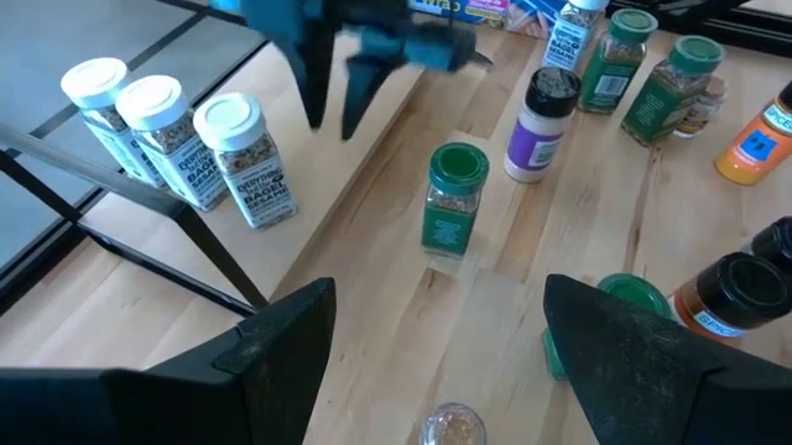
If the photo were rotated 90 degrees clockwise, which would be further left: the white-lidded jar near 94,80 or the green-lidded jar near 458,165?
the green-lidded jar
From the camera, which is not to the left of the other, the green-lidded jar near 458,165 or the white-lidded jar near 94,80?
the green-lidded jar
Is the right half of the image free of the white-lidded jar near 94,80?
yes
